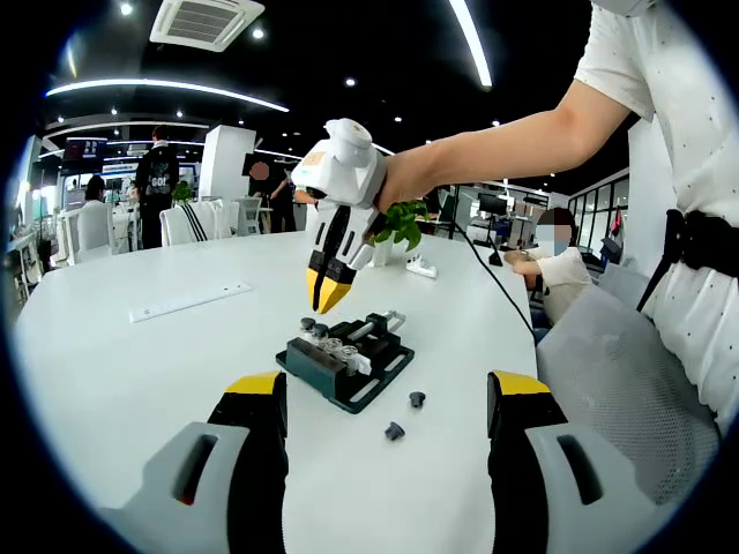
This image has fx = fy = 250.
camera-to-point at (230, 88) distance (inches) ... 99.0
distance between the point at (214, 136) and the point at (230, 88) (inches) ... 81.6
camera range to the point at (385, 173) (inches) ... 9.4
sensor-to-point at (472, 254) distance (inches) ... 55.2
